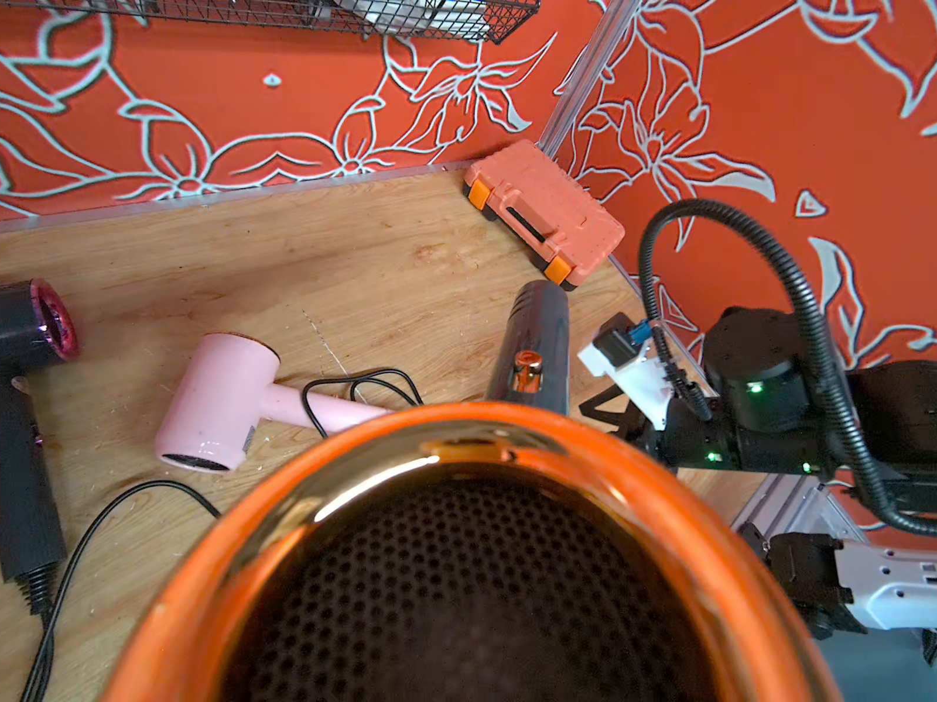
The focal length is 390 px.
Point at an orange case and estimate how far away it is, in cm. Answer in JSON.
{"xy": [520, 186], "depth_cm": 69.2}
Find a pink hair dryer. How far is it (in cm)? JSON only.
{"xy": [228, 396], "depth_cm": 36.0}
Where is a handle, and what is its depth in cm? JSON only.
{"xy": [24, 513], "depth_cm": 30.1}
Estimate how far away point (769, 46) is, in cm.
56.6
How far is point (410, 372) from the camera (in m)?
0.51
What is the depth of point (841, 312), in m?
0.59
